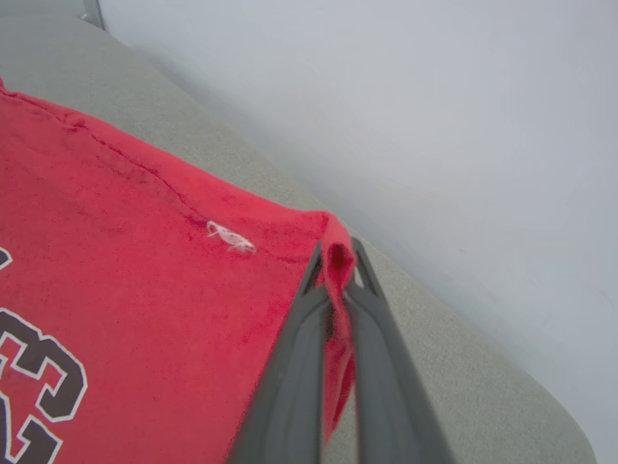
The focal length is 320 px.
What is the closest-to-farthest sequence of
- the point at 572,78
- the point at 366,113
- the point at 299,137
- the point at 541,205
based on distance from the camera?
the point at 572,78 < the point at 541,205 < the point at 366,113 < the point at 299,137

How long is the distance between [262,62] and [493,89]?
37.8cm

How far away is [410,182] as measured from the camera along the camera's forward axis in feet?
1.613

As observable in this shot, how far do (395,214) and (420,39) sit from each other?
0.270 metres

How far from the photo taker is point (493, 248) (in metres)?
0.461

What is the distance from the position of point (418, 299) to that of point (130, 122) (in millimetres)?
422

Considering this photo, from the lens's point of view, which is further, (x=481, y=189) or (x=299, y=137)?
(x=299, y=137)

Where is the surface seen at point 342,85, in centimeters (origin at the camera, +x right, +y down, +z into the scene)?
(5.0, -22.3, 47.5)

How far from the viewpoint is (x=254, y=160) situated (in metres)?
0.439

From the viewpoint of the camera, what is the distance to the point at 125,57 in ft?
1.677

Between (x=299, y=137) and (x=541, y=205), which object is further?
(x=299, y=137)

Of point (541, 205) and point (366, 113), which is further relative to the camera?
point (366, 113)

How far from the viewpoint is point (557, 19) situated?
0.281 m

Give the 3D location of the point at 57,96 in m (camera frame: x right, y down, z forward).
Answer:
(-0.318, -0.171, 0.409)

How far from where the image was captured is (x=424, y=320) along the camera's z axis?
356 mm

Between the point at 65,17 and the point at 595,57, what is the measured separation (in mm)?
775

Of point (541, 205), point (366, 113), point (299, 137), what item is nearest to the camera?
point (541, 205)

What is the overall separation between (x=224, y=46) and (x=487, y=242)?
0.569 m

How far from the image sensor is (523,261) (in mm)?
443

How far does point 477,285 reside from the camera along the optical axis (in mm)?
513

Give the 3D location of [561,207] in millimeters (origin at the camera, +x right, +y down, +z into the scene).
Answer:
(319, -31, 371)

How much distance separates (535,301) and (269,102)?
564mm

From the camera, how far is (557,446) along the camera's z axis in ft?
1.016
